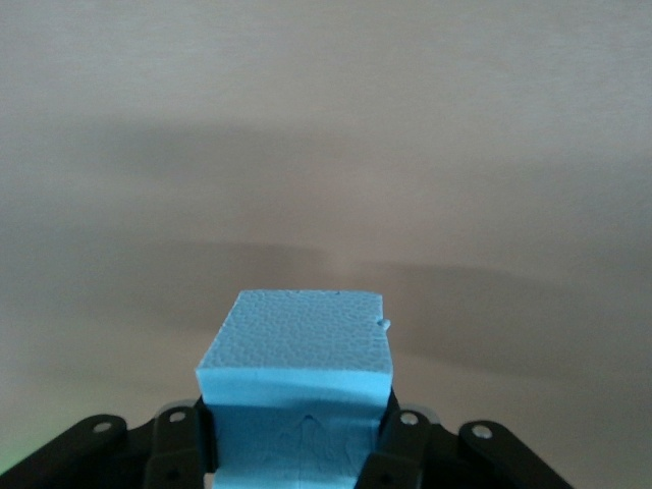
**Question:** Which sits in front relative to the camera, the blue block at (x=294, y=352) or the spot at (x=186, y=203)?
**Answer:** the blue block at (x=294, y=352)

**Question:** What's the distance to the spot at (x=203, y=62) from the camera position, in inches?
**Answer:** about 9 inches

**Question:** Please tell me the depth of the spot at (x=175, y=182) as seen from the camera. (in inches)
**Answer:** about 10 inches

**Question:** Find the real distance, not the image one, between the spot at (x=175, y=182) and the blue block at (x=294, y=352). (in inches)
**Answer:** about 7 inches

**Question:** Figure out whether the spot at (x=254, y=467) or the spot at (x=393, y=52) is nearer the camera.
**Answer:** the spot at (x=254, y=467)

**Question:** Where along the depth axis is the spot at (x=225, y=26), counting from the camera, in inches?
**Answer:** about 8 inches

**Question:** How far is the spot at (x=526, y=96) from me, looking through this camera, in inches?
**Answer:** about 8 inches

